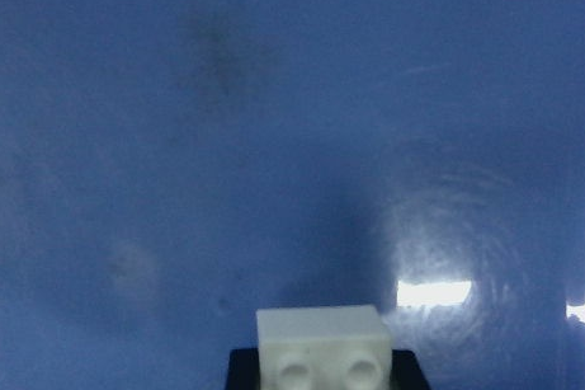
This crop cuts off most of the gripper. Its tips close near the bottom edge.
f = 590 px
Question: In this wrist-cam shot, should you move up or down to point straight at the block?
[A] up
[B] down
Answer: [A]

